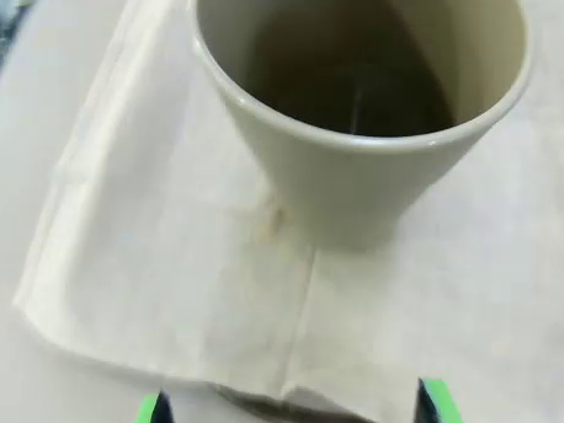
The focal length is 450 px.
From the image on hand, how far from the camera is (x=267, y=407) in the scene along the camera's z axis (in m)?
0.194

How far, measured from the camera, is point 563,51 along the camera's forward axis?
265mm

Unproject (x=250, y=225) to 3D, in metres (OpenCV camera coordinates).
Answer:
(-0.018, 0.008, 0.250)

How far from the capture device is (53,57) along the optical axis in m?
0.309

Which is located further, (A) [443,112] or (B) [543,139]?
(B) [543,139]

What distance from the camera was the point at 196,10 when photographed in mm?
104

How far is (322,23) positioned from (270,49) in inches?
0.87

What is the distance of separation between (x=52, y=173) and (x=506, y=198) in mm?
291

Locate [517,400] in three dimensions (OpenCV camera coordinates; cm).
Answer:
(12.8, 9.9, 20.2)

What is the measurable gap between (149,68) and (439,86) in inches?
7.61

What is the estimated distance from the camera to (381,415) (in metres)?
0.197

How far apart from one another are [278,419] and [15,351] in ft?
0.584

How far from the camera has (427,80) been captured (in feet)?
0.520

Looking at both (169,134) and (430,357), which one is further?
(169,134)

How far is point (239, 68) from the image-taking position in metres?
0.144

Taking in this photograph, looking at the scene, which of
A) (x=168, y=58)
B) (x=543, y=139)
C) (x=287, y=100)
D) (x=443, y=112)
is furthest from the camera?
(x=168, y=58)

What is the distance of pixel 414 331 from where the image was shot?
8.90 inches

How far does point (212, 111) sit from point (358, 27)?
5.32 inches

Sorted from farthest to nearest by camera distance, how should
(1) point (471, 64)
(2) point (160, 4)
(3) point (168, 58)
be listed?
1. (2) point (160, 4)
2. (3) point (168, 58)
3. (1) point (471, 64)

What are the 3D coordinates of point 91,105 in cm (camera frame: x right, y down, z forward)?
(-13.3, -7.7, 29.0)

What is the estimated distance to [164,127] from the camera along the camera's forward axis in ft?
0.876

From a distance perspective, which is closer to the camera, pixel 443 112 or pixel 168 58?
pixel 443 112

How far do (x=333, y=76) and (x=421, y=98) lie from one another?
0.126ft
